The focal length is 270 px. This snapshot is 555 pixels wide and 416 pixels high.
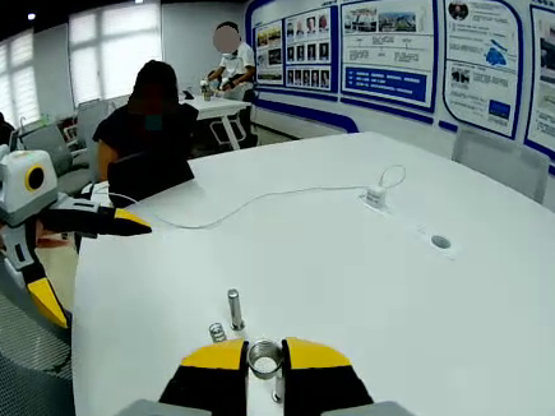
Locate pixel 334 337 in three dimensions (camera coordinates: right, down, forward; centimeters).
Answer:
(6.6, 14.6, 27.5)

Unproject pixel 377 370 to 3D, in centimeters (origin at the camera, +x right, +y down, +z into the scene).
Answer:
(10.6, 16.9, 23.1)

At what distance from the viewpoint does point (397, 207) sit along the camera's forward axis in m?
0.541

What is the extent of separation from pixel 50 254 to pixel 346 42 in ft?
11.206

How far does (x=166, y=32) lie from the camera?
3.494 m

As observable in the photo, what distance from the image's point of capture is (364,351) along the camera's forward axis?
255mm

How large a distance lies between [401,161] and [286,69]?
3259 millimetres

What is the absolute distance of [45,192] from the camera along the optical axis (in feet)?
0.666

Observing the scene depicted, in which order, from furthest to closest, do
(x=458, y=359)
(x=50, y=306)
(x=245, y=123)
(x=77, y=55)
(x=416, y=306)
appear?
1. (x=77, y=55)
2. (x=245, y=123)
3. (x=416, y=306)
4. (x=458, y=359)
5. (x=50, y=306)

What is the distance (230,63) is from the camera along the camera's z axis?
8.422 ft

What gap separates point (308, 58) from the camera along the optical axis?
3019mm

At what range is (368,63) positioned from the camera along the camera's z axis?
2293 mm

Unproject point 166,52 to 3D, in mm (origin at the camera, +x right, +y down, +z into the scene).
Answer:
(-1805, -2587, 3653)

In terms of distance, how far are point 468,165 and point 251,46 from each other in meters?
4.388

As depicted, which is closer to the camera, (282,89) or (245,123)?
(245,123)

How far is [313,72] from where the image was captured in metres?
3.038

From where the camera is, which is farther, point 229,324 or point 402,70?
point 402,70

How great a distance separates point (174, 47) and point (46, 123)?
247.4cm

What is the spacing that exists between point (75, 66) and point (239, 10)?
9.781 feet

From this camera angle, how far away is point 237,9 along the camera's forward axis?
3863mm

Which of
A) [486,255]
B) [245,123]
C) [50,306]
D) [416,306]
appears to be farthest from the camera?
[245,123]

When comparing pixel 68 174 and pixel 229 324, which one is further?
pixel 68 174

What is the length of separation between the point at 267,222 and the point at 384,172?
0.416m
